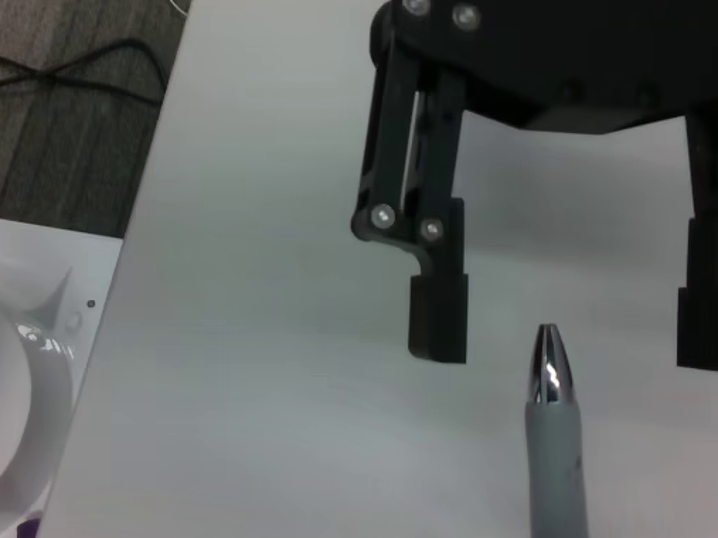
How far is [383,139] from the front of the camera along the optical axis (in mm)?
159

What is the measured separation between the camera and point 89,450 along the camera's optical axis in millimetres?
255

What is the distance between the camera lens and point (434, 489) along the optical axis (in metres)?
0.246

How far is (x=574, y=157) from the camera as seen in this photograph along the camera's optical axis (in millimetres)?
276

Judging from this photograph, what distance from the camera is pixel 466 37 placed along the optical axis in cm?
15.7

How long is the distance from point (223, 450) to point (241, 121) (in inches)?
4.31

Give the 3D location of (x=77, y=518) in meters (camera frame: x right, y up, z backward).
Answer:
(-0.082, -0.073, -0.249)

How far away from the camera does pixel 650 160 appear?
27.4 centimetres

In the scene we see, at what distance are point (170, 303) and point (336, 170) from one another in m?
0.068

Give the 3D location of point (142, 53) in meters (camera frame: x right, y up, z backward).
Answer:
(-0.297, 0.296, -1.183)

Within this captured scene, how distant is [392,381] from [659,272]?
0.087 m

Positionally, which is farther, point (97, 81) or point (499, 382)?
point (97, 81)

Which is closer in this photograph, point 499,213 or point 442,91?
point 442,91

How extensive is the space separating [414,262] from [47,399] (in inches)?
21.50

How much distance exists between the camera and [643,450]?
9.67 inches

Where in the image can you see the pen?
[558,491]

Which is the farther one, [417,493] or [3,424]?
[3,424]

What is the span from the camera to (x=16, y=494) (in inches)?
28.02
